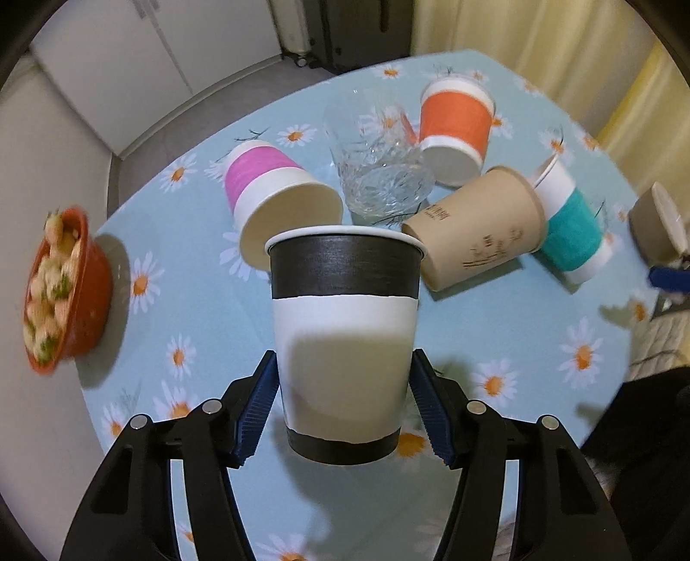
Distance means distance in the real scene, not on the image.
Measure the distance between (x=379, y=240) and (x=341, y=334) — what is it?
0.035m

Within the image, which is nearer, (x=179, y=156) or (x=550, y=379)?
(x=550, y=379)

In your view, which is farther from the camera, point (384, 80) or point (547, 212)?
point (384, 80)

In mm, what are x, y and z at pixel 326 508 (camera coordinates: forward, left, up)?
(147, 15, -161)

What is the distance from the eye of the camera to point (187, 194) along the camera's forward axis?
0.765 ft

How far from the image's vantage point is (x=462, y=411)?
76mm

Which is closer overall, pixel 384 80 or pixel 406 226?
pixel 406 226

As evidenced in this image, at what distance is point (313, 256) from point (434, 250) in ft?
0.273

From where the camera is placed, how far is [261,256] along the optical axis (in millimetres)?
168

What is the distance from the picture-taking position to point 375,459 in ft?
0.306

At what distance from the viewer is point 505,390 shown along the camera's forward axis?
16.3cm

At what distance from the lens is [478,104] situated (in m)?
0.166

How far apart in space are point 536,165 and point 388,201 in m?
0.206

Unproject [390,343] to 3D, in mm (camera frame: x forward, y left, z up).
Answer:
(95, -16, -20)

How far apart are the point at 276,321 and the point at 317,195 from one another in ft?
0.283

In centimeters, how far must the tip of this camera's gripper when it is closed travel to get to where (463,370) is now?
9.6

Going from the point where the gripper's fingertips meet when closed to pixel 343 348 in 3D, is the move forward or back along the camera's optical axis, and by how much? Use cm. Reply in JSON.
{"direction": "back", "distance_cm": 4.1}

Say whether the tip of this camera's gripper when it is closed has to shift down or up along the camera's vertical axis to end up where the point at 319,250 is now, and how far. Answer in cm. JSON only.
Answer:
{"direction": "up", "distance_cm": 4.8}

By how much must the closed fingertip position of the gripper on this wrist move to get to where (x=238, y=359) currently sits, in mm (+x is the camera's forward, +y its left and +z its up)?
(53, 81, -18)

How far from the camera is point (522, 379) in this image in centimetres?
16.4

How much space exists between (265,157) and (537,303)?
0.237m

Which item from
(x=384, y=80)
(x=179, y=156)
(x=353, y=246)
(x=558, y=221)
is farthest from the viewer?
(x=179, y=156)

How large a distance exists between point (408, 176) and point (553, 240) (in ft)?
0.401

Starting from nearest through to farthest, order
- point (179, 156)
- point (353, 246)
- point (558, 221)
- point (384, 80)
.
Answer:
1. point (353, 246)
2. point (558, 221)
3. point (384, 80)
4. point (179, 156)

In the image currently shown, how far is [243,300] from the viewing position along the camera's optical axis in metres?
0.196

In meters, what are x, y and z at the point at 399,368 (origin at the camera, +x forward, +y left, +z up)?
(0.100, -0.021, -0.031)

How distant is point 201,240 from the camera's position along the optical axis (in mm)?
215
